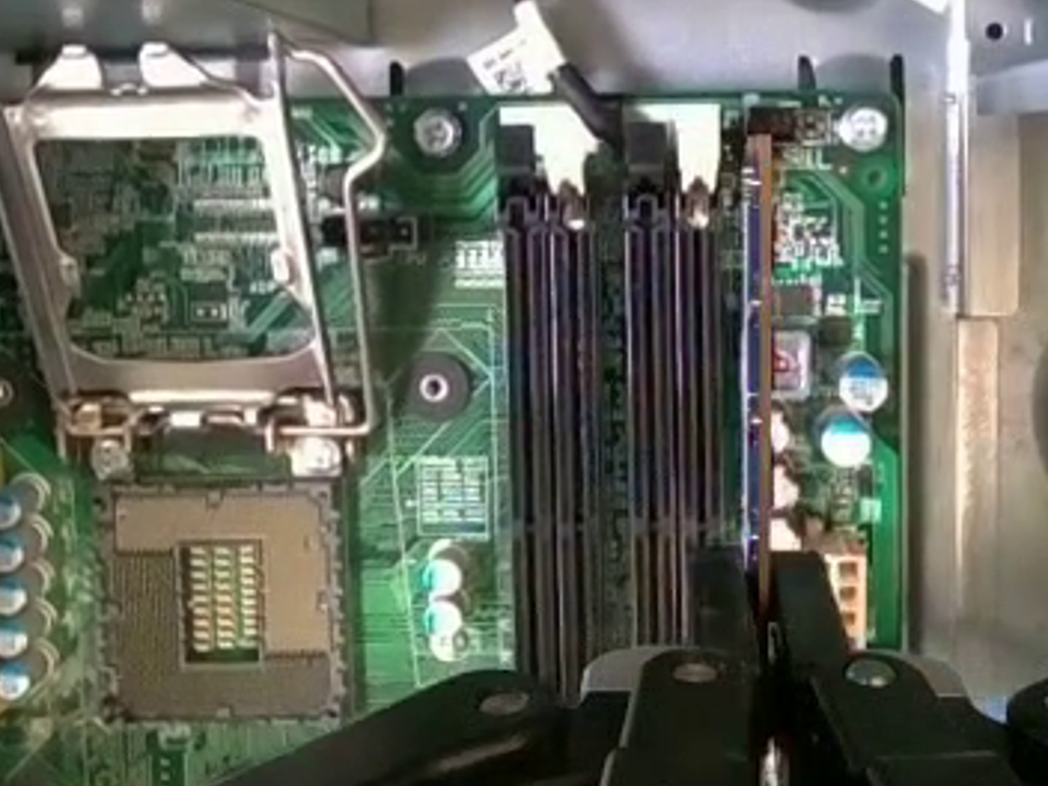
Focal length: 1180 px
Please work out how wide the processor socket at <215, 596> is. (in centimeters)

Maybe 4.0 cm.

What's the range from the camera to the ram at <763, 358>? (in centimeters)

I'd estimate 19.5 cm.

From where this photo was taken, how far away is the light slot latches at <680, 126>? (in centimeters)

About 18.1 cm from the camera.

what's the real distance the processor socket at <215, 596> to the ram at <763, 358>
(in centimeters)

I'd say 10.3 cm.

